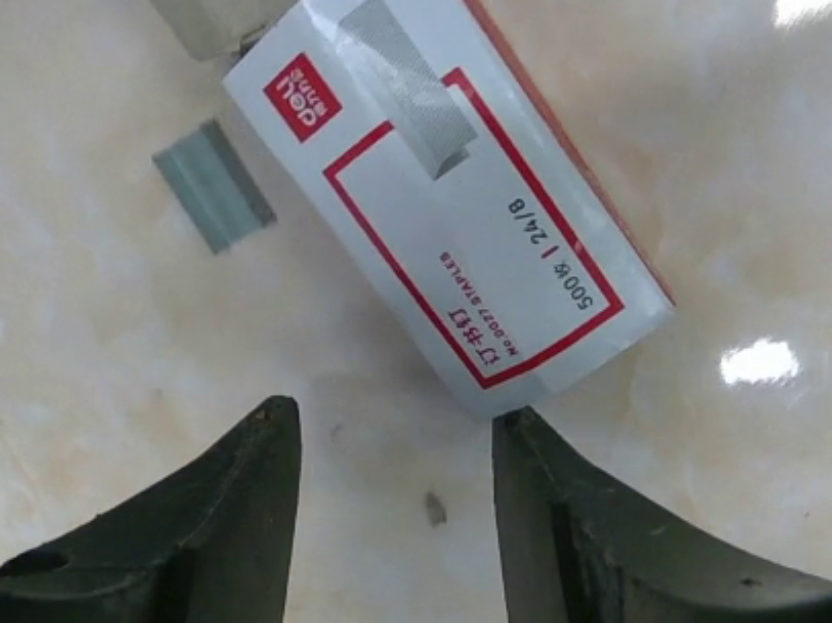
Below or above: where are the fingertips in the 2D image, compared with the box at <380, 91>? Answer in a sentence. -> The fingertips appear below the box at <380, 91> in the 2D image.
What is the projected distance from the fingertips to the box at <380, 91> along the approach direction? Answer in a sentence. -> Counting only the direction the gripper points, the box at <380, 91> is ahead of the jaw tips by 0.6 inches.
